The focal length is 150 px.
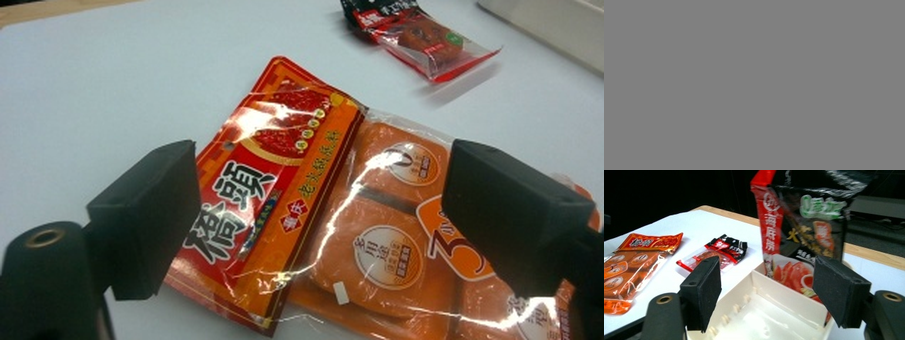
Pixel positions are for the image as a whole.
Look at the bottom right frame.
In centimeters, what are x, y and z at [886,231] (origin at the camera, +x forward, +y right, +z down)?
(158.1, 136.2, -24.5)

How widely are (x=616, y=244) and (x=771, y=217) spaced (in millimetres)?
545

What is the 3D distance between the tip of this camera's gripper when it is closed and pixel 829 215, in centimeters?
7.3

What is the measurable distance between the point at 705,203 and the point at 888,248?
5.712 feet

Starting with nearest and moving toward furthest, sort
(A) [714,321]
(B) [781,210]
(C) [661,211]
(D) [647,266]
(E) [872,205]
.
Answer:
(B) [781,210] → (A) [714,321] → (D) [647,266] → (C) [661,211] → (E) [872,205]

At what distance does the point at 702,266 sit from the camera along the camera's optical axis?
85 mm

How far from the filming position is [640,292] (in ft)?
1.064

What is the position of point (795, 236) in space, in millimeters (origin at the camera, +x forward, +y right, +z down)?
(195, 52, -23)

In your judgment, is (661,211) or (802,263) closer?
(802,263)

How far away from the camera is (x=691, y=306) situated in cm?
6.8

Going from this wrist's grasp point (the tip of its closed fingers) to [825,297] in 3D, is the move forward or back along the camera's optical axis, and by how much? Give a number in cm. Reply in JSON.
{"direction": "back", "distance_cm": 2.6}

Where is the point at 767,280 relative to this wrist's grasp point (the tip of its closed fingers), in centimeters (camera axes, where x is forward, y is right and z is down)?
(13.8, 1.2, 3.5)

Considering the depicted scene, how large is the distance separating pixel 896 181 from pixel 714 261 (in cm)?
199.4

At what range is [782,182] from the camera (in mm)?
163

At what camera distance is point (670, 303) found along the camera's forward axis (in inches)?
2.39

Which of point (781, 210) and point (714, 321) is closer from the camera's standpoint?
point (781, 210)

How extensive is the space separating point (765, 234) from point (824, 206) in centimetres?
11.6

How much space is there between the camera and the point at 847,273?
0.247ft

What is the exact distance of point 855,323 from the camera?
0.071 m

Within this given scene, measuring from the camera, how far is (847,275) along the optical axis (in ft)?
0.236

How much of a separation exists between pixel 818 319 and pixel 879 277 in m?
0.194

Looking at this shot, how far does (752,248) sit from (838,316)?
0.342 m

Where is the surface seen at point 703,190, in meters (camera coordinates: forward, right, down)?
(1.451, -0.477, -0.607)

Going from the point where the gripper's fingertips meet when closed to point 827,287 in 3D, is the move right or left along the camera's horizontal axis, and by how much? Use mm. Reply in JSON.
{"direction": "right", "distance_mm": 32}

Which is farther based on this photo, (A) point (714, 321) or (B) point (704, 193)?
(B) point (704, 193)

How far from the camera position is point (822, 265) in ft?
0.294

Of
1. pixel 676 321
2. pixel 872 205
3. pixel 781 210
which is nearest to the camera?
pixel 676 321
